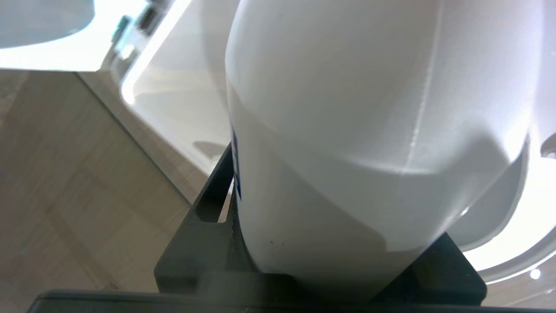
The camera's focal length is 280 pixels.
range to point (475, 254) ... 29.5 centimetres
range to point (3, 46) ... 22.7 centimetres
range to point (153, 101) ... 30.6 centimetres
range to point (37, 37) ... 24.0 centimetres
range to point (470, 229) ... 29.2 centimetres
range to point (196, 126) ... 30.9 centimetres
